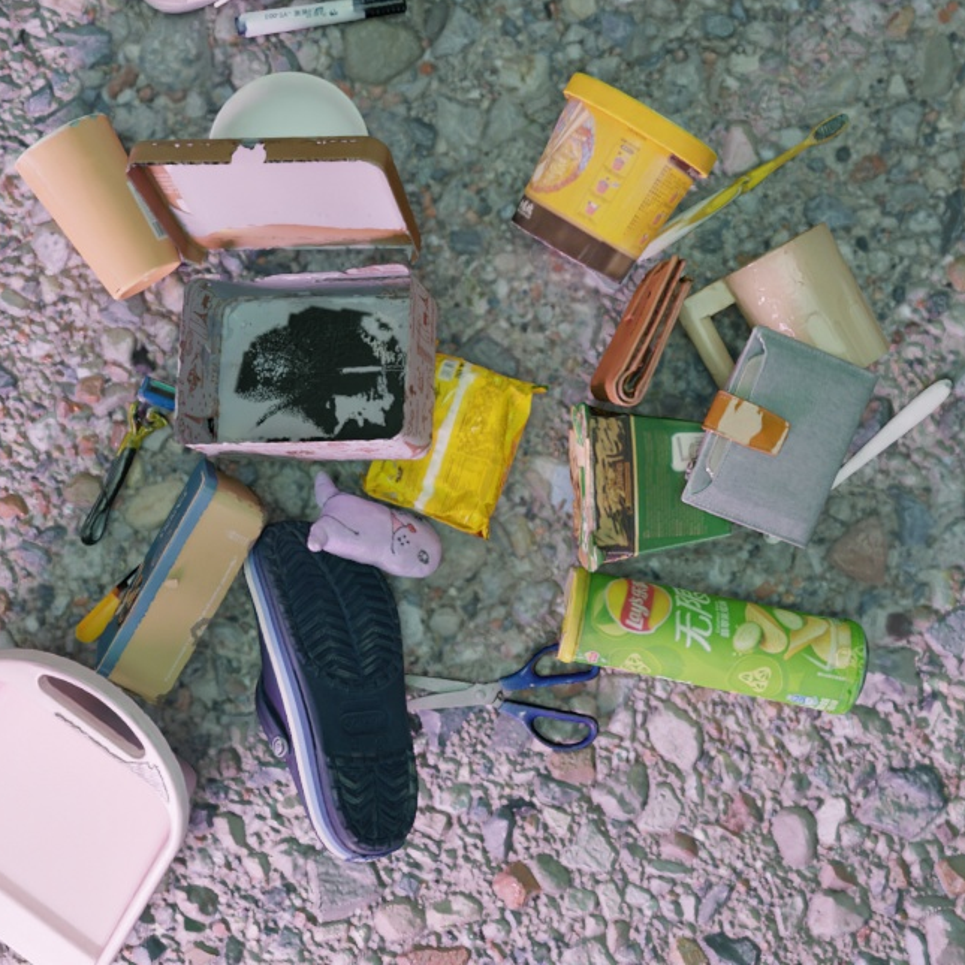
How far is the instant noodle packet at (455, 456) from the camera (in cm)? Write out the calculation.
Opposite edges: (483, 366), (422, 516)
Actual size across the line of sight ~ 12.0 cm
Size in pixels = sqrt((483 - 422)**2 + (516 - 366)**2) = 162 px
Focal length ~ 1370 px
Depth = focal length * actual size / size in pixels = 1370 * 12.0 / 162 = 101.5 cm
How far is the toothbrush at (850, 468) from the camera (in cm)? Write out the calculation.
Opposite edges: (767, 537), (952, 385)
Actual size across the line of sight ~ 17.8 cm
Size in pixels = sqrt((952 - 767)**2 + (537 - 385)**2) = 239 px
Depth = focal length * actual size / size in pixels = 1370 * 17.8 / 239 = 102.0 cm
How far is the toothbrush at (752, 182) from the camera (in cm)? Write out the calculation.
Opposite edges: (642, 252), (848, 116)
Actual size across the line of sight ~ 18.4 cm
Size in pixels = sqrt((848 - 642)**2 + (252 - 116)**2) = 247 px
Depth = focal length * actual size / size in pixels = 1370 * 18.4 / 247 = 102.1 cm
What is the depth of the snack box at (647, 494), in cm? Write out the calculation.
Opposite edges: (588, 405), (589, 570)
Actual size across the line of sight ~ 11.9 cm
Size in pixels = sqrt((589 - 588)**2 + (570 - 405)**2) = 165 px
Depth = focal length * actual size / size in pixels = 1370 * 11.9 / 165 = 98.8 cm
